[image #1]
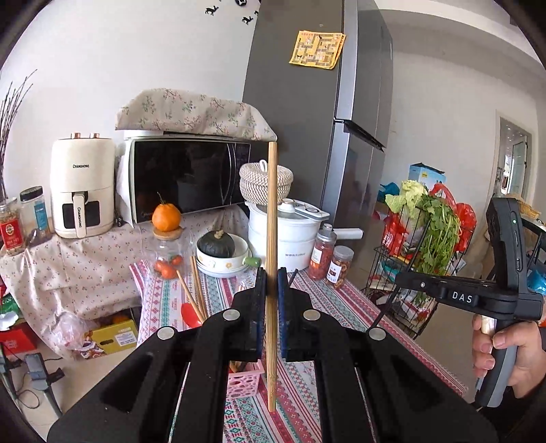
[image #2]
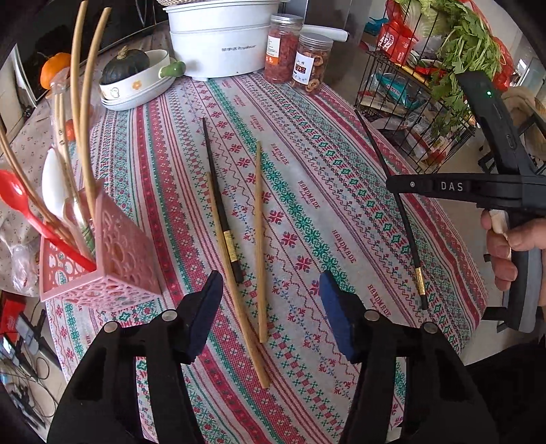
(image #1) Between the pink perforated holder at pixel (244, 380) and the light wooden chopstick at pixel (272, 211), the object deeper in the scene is the pink perforated holder.
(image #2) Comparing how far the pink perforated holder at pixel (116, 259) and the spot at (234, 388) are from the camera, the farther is the spot at (234, 388).
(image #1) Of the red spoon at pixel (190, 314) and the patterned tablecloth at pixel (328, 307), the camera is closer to the red spoon.
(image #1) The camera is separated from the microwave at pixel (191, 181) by 0.644 m.
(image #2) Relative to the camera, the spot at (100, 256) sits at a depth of 0.091 m.
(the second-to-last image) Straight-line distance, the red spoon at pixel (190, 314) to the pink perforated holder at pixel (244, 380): 0.122 m.
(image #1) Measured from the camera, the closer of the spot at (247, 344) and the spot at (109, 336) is the spot at (247, 344).
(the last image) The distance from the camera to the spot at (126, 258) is 0.131 m.
